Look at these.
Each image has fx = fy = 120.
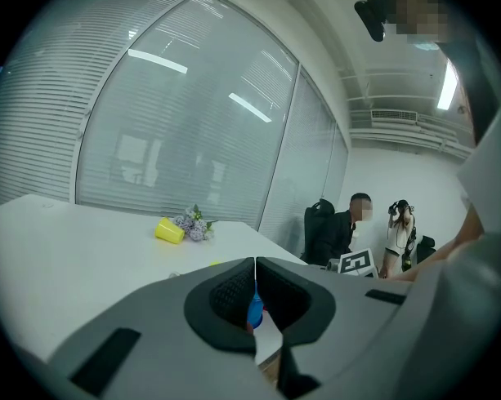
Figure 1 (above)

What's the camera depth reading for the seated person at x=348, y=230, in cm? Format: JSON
{"result_cm": 87.9}
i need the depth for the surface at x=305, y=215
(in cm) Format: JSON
{"result_cm": 103.5}
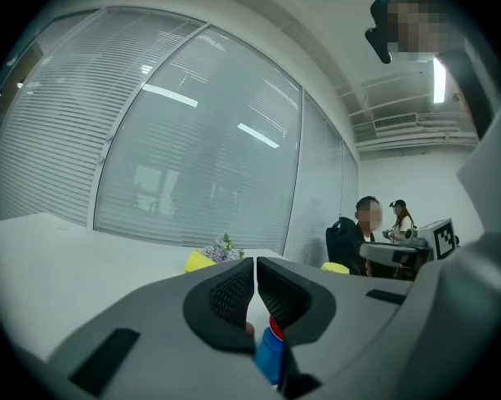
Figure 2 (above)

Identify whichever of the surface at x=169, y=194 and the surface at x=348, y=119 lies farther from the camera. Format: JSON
{"result": "surface at x=348, y=119"}
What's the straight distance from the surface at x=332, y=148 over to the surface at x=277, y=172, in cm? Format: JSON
{"result_cm": 116.0}
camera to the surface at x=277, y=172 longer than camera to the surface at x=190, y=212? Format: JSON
{"result": true}
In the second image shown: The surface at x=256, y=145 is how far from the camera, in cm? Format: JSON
{"result_cm": 70.0}
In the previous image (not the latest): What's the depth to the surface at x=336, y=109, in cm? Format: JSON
{"result_cm": 146.3}
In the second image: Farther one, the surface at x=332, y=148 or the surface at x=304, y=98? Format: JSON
{"result": "surface at x=332, y=148"}
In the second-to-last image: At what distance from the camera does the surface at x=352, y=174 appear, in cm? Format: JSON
{"result_cm": 225.2}
